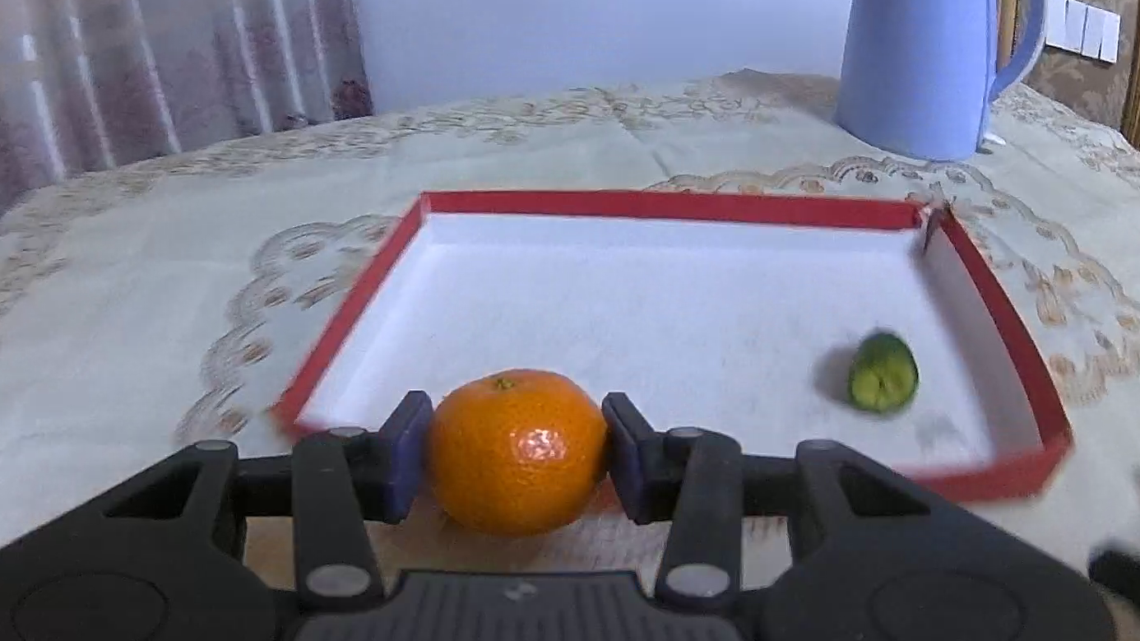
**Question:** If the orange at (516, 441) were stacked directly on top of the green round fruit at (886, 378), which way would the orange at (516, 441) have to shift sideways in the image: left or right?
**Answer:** right

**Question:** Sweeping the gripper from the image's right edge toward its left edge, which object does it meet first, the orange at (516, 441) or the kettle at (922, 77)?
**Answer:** the kettle

